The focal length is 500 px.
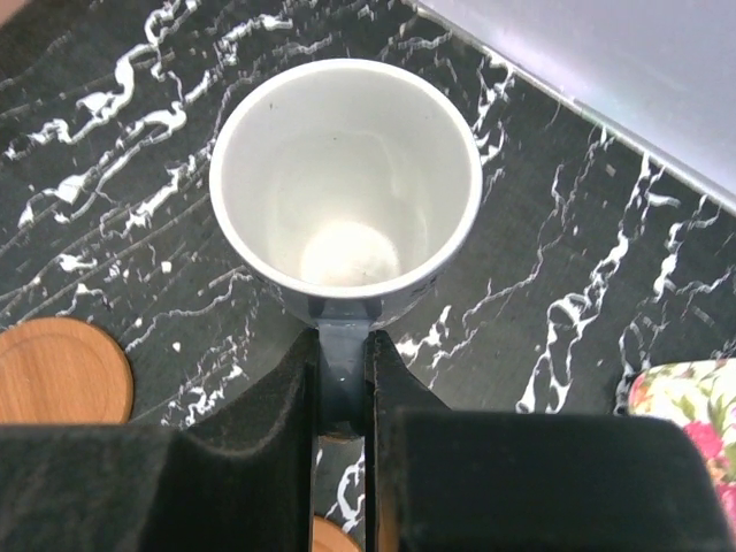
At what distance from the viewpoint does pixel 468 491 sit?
0.030 metres

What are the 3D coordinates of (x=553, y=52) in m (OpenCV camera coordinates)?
(0.131, -0.158, 0.350)

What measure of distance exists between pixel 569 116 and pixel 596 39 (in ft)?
0.164

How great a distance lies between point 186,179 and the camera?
1.030 ft

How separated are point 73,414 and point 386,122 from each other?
0.772ft

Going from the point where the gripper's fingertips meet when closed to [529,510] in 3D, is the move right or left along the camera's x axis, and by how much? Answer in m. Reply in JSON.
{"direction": "right", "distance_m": 0.017}

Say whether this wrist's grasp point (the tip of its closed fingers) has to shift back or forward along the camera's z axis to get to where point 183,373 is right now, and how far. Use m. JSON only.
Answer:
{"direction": "forward", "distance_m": 0.132}

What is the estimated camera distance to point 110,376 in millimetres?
271

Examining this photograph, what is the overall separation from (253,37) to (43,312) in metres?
0.224

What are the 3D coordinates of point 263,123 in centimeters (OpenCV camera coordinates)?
(-2.8, -4.1, 13.5)

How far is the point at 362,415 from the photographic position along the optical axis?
125 millimetres

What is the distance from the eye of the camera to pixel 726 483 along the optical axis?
0.282 metres

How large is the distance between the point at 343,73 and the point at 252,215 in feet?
0.151

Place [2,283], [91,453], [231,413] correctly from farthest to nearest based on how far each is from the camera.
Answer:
[2,283]
[231,413]
[91,453]

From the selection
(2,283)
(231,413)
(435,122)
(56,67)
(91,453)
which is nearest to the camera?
(91,453)

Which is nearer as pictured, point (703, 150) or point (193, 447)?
point (193, 447)

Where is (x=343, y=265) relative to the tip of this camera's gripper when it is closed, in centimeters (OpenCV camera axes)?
(-0.2, -2.3, 2.6)

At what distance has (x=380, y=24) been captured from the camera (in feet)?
1.175

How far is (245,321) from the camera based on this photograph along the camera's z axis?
29.2 centimetres

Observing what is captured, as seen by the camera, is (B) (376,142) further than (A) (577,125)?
No

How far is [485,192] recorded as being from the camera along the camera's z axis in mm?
327

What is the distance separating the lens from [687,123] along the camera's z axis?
333mm

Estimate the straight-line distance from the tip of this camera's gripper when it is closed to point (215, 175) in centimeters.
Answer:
5.9

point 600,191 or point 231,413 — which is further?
point 600,191

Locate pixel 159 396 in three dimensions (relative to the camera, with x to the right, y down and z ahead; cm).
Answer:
(-11.6, 6.7, 27.7)

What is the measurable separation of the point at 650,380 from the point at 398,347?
0.490 feet
